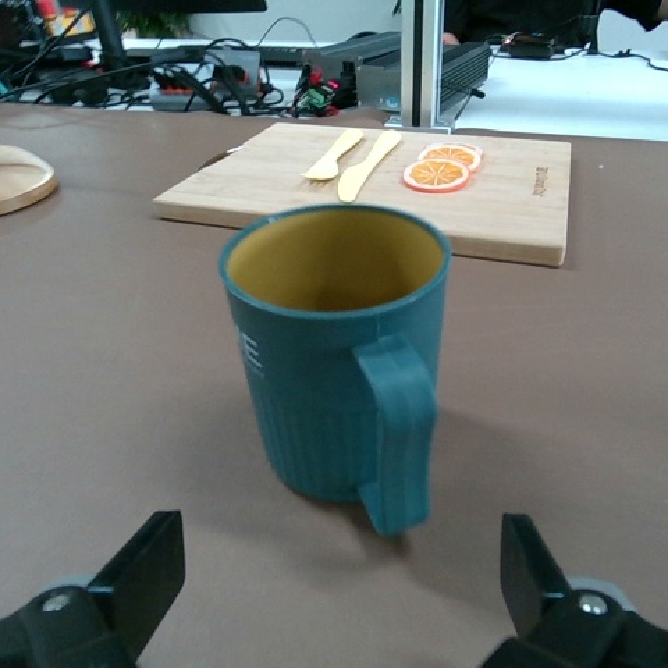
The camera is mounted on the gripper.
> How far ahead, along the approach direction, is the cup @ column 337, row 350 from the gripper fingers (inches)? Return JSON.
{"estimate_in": 0.3}
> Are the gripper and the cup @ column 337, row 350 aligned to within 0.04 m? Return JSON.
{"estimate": false}
